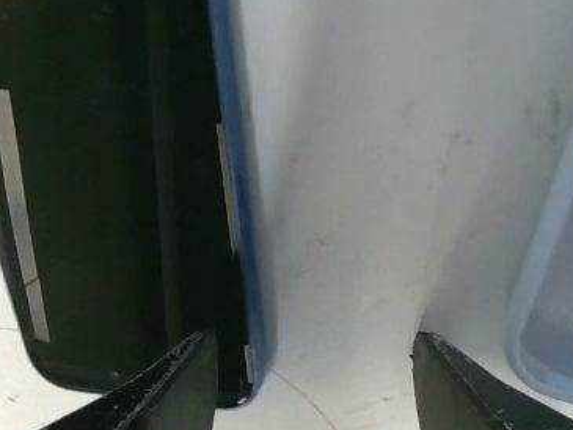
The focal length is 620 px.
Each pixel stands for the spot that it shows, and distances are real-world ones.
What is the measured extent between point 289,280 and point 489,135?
59 millimetres

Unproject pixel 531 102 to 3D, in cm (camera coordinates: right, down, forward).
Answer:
(4.8, -2.2, 12.0)

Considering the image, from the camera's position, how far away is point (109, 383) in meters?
0.176

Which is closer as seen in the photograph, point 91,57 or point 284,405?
point 91,57

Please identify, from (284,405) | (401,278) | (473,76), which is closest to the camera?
(473,76)

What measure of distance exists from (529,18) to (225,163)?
0.070m

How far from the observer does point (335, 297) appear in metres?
0.151

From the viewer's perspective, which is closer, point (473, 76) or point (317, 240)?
point (473, 76)

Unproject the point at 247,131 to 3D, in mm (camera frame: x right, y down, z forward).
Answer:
(-9, -19, 142)

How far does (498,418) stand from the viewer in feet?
0.283

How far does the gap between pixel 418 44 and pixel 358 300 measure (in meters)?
0.061

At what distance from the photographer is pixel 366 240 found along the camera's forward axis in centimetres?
14.2

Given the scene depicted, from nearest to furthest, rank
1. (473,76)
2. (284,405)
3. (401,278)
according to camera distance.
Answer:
1. (473,76)
2. (401,278)
3. (284,405)

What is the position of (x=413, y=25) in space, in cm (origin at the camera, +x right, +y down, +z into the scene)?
(2.5, -3.7, 12.3)

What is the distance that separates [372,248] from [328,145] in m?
0.026

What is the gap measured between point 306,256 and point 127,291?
49 mm

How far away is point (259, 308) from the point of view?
159 mm

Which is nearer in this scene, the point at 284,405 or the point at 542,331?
the point at 542,331

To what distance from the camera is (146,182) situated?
0.148m

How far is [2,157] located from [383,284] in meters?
0.101

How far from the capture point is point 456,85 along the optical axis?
124mm

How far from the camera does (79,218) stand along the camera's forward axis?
15.9cm

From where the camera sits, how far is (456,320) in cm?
14.2
